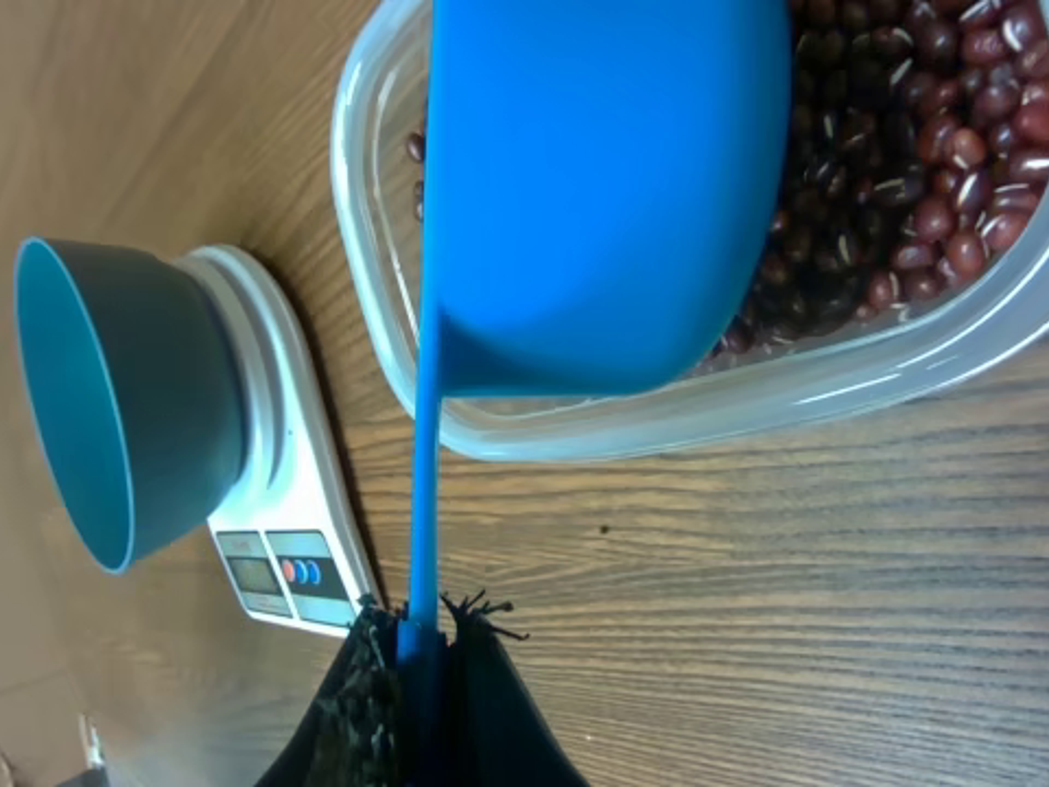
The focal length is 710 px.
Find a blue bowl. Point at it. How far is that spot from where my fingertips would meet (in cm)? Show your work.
Where the fingertips would meet: at (441, 650), depth: about 9.5 cm
Blue bowl: at (132, 379), depth: about 29.0 cm
Ahead = object depth - fingertip depth = 29.0 - 9.5 = 19.5 cm
Right of the fingertips: about -12.8 cm
Down from the fingertips: about -3.9 cm
Distance = sqrt(ahead^2 + right^2 + down^2) = sqrt(19.5^2 + (-12.8)^2 + (-3.9)^2) = 23.6 cm
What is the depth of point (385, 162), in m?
0.197
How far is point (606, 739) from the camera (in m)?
0.266
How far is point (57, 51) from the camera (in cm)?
57.8
